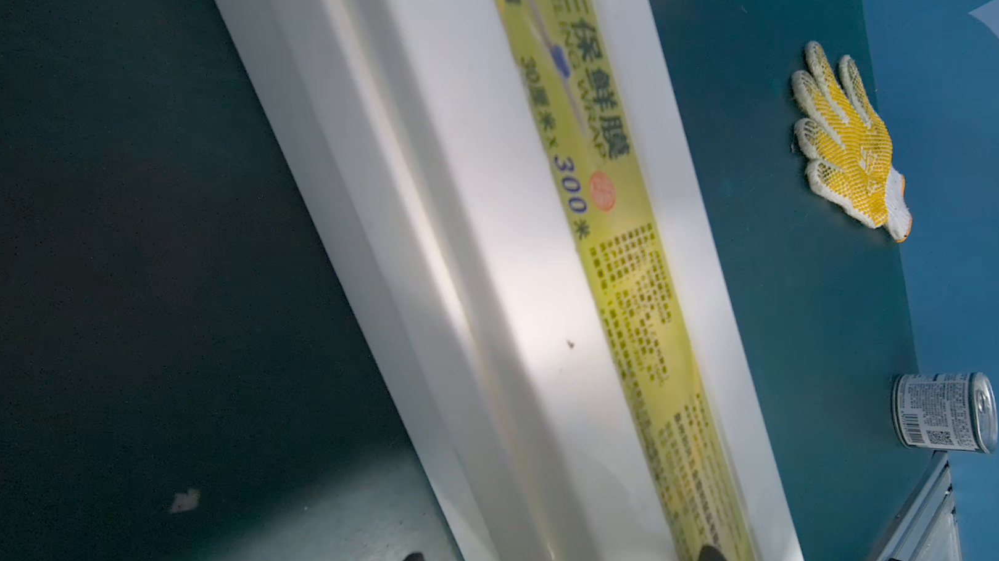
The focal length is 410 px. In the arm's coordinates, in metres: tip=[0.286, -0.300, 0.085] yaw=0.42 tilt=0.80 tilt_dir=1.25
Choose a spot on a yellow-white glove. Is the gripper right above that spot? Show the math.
Yellow-white glove: at (845, 140)
Going straight down, the gripper lands at: (560, 545)
Error right in the image ~ 0.353 m
Error up in the image ~ 0.215 m
Image right, in the arm's axes = (cos(yaw), sin(yaw)) = (cos(0.42), sin(0.42)) = (0.913, 0.408)
Image up, in the arm's axes = (-sin(yaw), cos(yaw)) = (-0.408, 0.913)
Move = error right * image right + error up * image up = 0.353 * (0.913, 0.408) + 0.215 * (-0.408, 0.913) = (0.235, 0.340) m
Goal = tip + move = (0.286, -0.300) + (0.235, 0.340) = (0.521, 0.040) m
Distance to move = sqrt(0.235**2 + 0.340**2) = 0.413 m
Lined up (within 0.02 m)? 0.413 >= 0.02, so no
